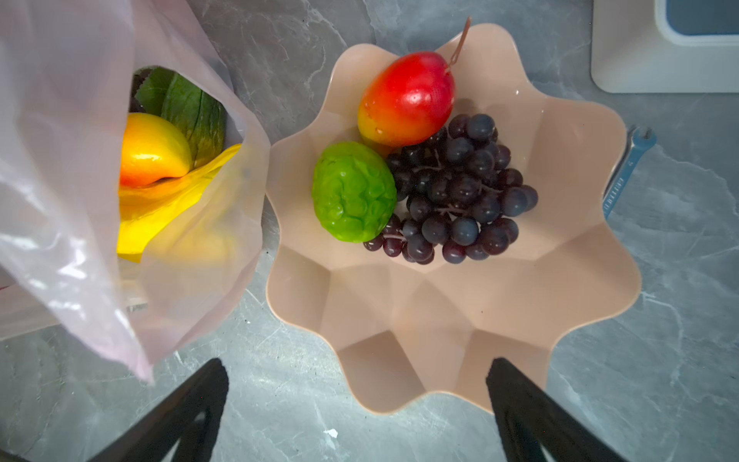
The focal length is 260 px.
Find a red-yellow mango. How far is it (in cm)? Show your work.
Location: (408, 101)
Endpoints: (381, 72), (434, 133)
Span in pixels = sqrt((434 - 381)^2 + (133 - 72)^2) = 81 px
Physical span: about 5.1 cm
Distance = focal length * physical span / span in pixels = 260 * 5.1 / 81 = 16.4 cm
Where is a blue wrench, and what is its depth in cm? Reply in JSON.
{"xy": [628, 164], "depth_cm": 21.8}
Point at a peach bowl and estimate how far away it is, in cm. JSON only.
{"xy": [480, 320], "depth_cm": 20.7}
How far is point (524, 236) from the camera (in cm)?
21.1
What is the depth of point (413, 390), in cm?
18.3
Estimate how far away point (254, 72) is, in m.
0.271
